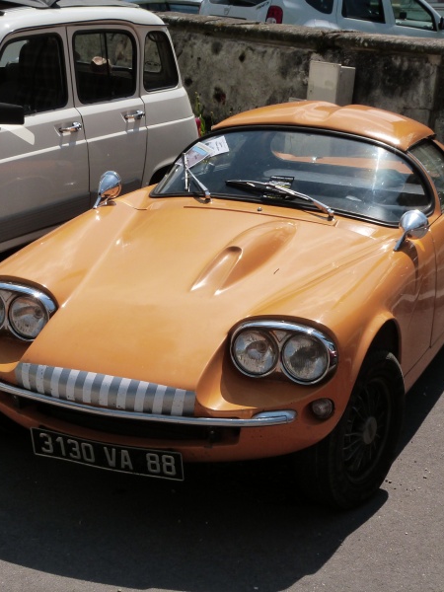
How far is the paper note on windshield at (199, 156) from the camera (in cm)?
509.0
